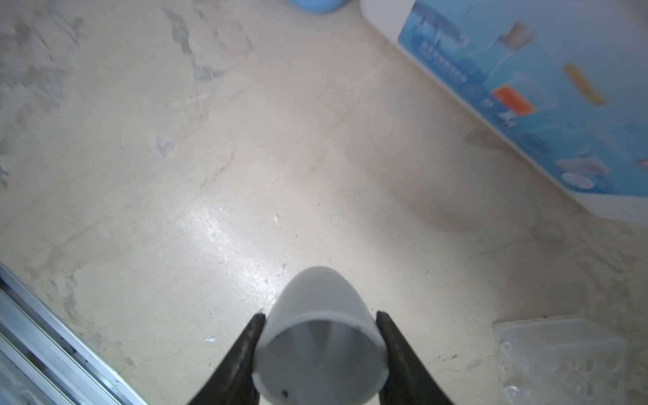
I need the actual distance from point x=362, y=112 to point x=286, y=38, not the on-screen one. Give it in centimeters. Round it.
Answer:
About 9 centimeters, straight-line.
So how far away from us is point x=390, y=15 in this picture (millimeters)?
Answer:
It's about 163 millimeters away.
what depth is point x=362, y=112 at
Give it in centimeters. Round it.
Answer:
It's about 20 centimeters away.
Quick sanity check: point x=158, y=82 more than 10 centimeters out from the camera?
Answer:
yep
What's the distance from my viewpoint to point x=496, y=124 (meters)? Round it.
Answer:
The camera is 0.18 meters from point x=496, y=124.
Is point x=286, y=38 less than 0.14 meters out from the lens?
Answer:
nope
